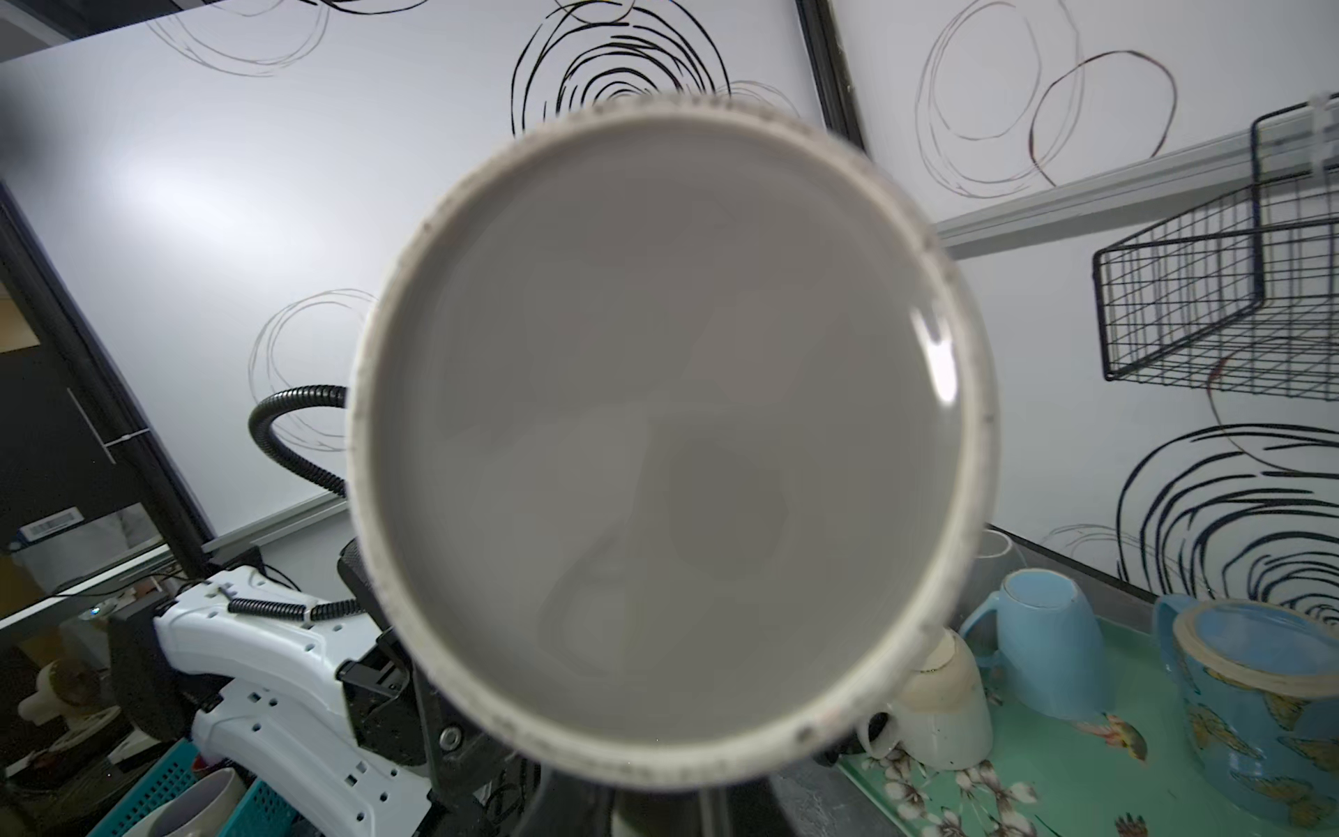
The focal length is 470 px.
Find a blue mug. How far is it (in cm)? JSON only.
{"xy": [1053, 652], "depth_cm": 42.0}
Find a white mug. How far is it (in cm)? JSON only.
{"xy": [936, 710], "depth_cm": 41.1}
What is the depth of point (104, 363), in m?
0.56
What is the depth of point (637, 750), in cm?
5.9
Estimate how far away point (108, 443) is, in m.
0.55
